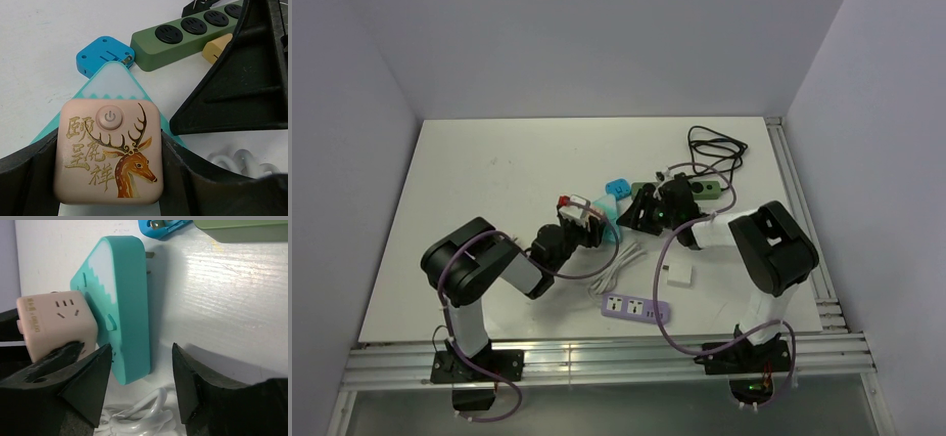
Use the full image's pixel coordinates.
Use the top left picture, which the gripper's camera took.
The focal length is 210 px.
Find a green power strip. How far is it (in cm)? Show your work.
Position in the image: (185, 36)
Opposite edges: (184, 17), (196, 53)
Size in the image = sqrt((196 - 184)**2 + (53 - 17)**2) = 38 px
True size ~ 5.2 cm
Distance from the camera = focal length * true size / size in the image = 210 * 5.2 / 38 = 28.7 cm
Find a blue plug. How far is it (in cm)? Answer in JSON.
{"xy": [101, 54], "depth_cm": 25.6}
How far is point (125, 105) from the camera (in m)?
0.118
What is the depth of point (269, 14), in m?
0.124
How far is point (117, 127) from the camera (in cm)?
11.1
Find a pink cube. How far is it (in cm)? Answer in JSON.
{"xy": [109, 151], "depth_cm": 10.7}
